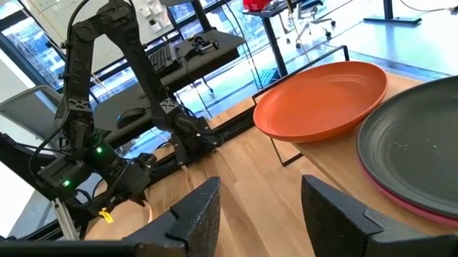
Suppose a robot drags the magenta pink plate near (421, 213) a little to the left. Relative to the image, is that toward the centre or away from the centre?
toward the centre

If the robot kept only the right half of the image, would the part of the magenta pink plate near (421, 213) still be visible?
yes

